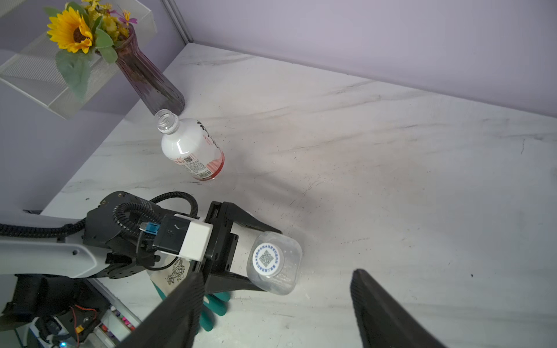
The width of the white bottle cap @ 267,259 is 3.2 cm.
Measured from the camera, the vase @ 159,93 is 53.5 cm away.
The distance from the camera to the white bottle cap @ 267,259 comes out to 20.0 cm.
